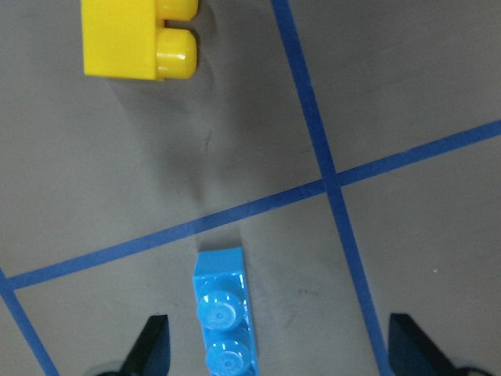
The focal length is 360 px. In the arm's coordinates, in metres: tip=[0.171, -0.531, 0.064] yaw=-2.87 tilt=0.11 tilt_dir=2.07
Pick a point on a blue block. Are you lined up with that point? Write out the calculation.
Blue block: at (220, 281)
Spot straight below the gripper: (268, 244)
Error right in the picture: about -0.030 m
Error up in the picture: about -0.007 m
Picture right, in the arm's axes = (cos(yaw), sin(yaw)) = (cos(-2.87), sin(-2.87)) = (-0.963, -0.268)
Picture up, in the arm's axes = (-sin(yaw), cos(yaw)) = (0.268, -0.963)
Move = error right * picture right + error up * picture up = -0.030 * (-0.963, -0.268) + (-0.007) * (0.268, -0.963) = (0.027, 0.015) m
Target = tip + move = (0.171, -0.531) + (0.027, 0.015) = (0.198, -0.516) m
Distance to move = sqrt(0.027^2 + 0.015^2) = 0.031 m
Lined up (within 0.02 m)? 0.031 >= 0.02, so no
